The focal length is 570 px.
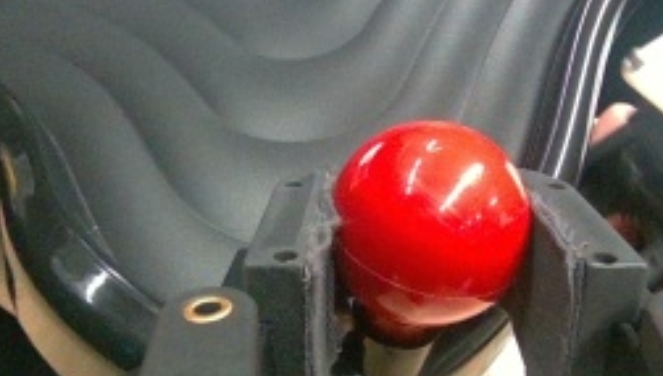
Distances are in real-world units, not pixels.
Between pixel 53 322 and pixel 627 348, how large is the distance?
0.086 m

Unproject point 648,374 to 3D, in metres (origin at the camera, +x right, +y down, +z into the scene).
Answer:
(0.038, 0.022, 0.066)

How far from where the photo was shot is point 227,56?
189 millimetres

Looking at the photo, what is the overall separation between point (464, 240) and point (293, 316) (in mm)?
27

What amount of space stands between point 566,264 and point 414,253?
0.070 ft

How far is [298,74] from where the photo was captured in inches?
7.36

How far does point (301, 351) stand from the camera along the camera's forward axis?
7.6 cm

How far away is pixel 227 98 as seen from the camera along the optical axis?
0.584 ft

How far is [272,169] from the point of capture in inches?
6.46

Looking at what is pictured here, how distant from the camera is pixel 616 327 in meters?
0.072

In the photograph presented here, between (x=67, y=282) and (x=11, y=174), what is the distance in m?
0.045

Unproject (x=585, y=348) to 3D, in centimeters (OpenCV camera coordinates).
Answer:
(3.4, 2.1, 7.3)

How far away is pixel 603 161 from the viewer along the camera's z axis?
217mm

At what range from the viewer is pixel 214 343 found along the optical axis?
67 millimetres
